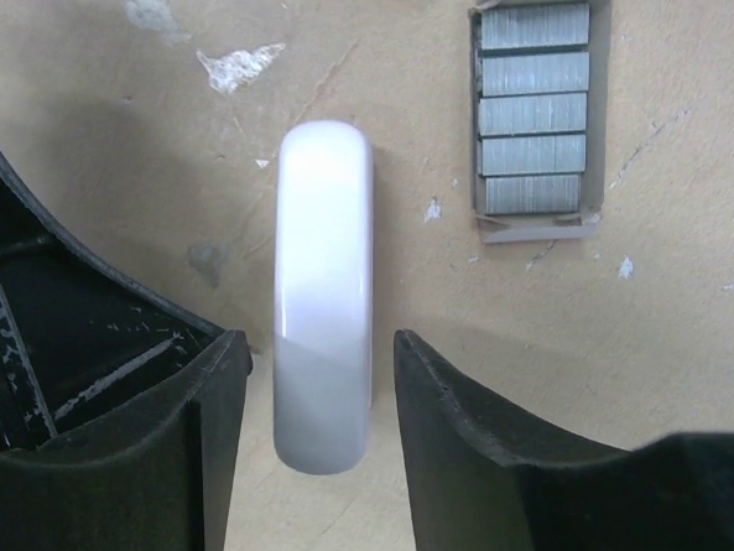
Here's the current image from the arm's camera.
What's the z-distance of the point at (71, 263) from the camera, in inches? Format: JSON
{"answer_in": 5.1}
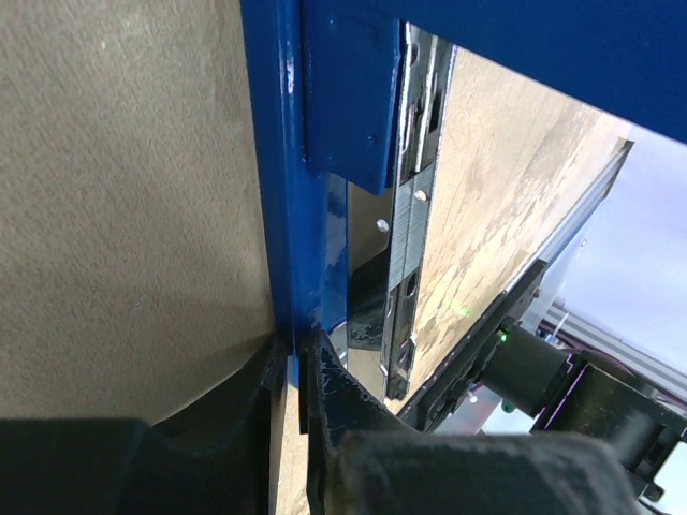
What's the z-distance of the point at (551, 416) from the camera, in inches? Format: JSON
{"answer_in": 14.8}
